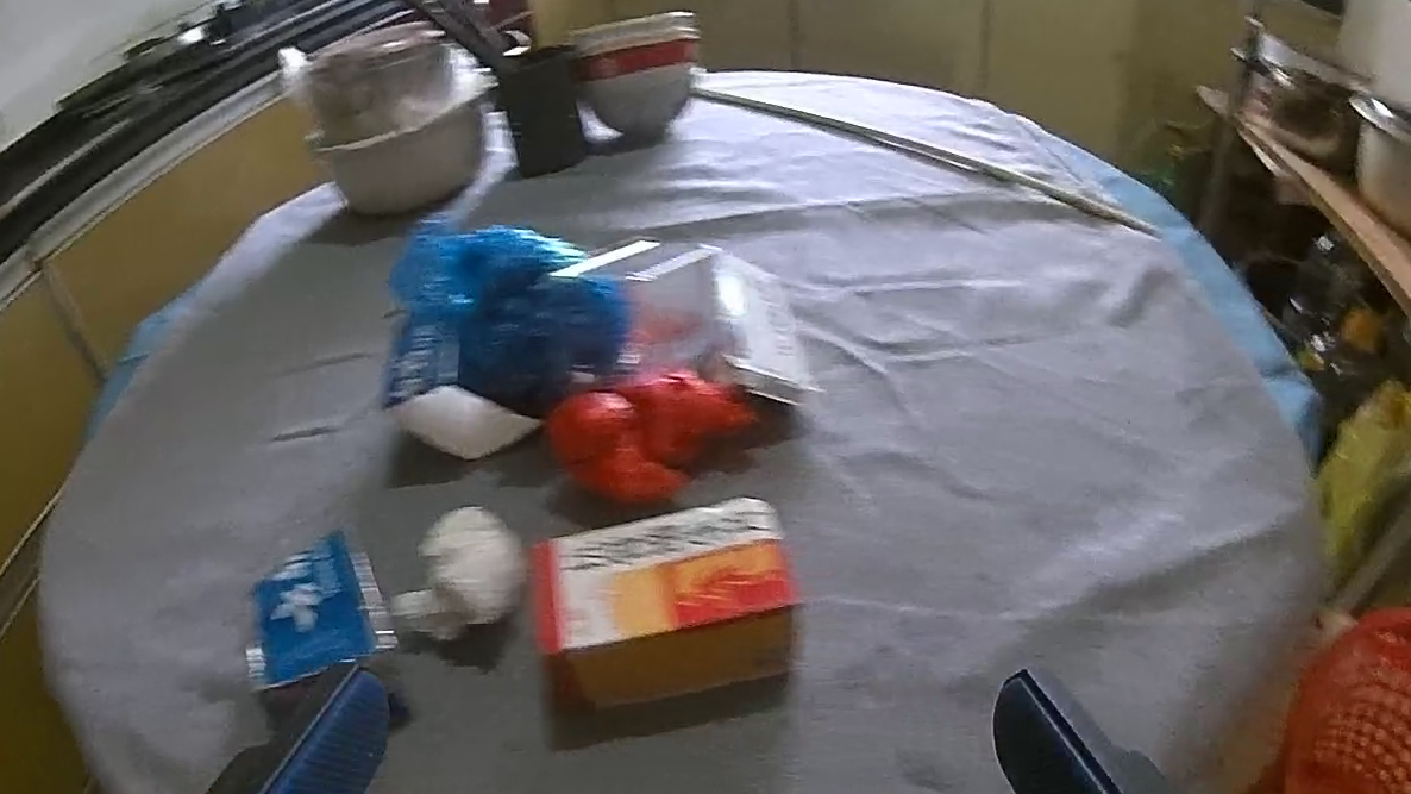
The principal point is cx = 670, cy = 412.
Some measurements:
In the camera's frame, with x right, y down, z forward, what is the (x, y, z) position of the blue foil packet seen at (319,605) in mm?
-138, 58, 249

